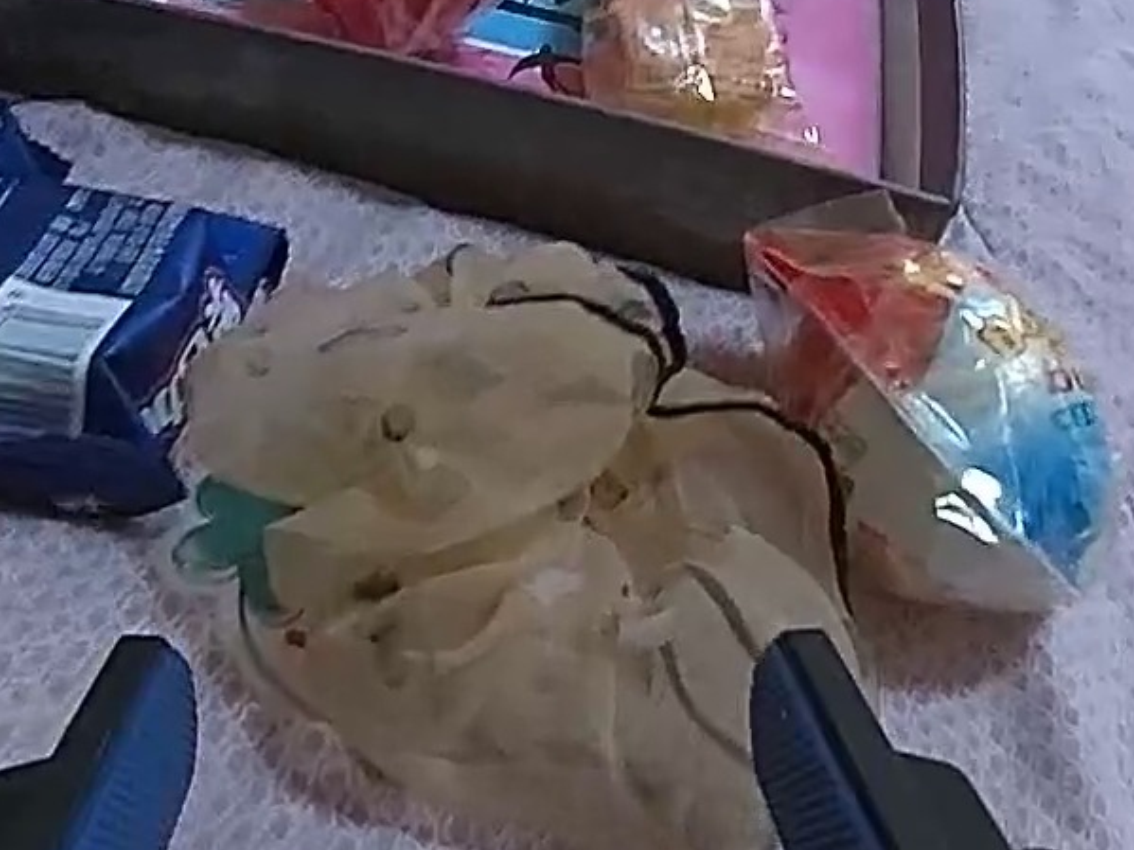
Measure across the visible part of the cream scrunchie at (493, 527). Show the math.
Actual size ≈ 7.6 cm
Opposite edges: (401, 804), (628, 269)
Size in the image = √((628 − 401)² + (804 − 269)²) = 581 px
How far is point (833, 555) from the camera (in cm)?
16.2
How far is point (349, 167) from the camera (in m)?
0.235
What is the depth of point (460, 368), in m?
0.137
